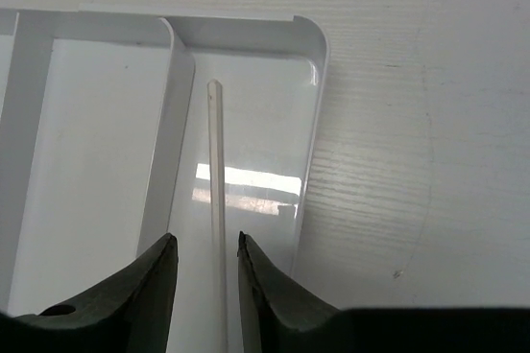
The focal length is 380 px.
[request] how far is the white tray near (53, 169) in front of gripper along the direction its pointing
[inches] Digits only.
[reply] 3.4
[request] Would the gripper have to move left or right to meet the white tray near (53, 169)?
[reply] left
